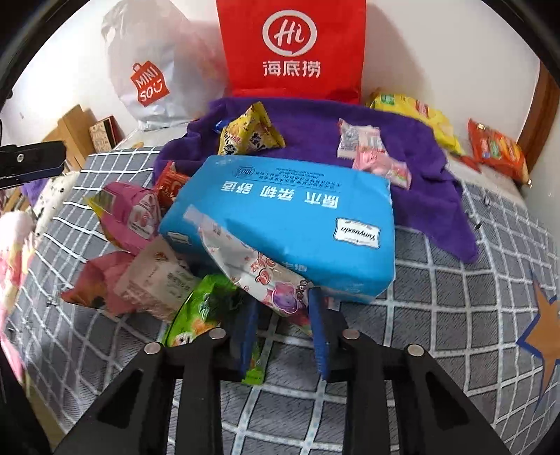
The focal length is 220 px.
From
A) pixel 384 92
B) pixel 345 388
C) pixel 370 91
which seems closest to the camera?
pixel 345 388

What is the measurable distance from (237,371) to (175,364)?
2.4cm

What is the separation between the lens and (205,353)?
65 mm

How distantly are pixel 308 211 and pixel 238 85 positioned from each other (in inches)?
12.98

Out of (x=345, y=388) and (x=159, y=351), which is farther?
(x=345, y=388)

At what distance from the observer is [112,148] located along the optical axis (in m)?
0.56

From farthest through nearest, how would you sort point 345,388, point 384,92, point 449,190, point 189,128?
1. point 384,92
2. point 189,128
3. point 449,190
4. point 345,388

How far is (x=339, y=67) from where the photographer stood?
241mm

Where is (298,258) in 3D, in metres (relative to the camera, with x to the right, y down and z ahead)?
(0.008, 0.011, 0.115)

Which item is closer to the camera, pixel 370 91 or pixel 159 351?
pixel 159 351

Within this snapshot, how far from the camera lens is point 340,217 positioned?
0.12m

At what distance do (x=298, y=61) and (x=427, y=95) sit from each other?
0.924ft

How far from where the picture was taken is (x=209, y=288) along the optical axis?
11.5 centimetres

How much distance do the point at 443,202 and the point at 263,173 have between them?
0.16 metres

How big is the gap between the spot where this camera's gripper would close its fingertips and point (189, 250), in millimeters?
71

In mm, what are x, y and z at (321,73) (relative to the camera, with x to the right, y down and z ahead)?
(57, -254, 258)

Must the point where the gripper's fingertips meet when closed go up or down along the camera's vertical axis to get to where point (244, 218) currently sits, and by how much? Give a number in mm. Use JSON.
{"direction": "up", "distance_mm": 48}

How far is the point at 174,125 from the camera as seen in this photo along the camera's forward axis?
0.36m

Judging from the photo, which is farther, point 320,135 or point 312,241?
point 320,135

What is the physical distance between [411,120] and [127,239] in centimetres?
38.6

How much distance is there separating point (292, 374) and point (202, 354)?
0.278ft

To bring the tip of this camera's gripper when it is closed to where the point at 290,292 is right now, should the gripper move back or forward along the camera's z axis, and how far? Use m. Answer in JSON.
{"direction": "back", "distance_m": 0.027}

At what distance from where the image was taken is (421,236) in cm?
18.0

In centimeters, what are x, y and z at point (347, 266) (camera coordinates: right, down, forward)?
(3.3, 1.5, 11.0)

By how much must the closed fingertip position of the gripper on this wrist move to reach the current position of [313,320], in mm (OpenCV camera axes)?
(12, 1, -36)

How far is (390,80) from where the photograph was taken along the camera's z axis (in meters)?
0.31

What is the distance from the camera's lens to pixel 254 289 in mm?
98
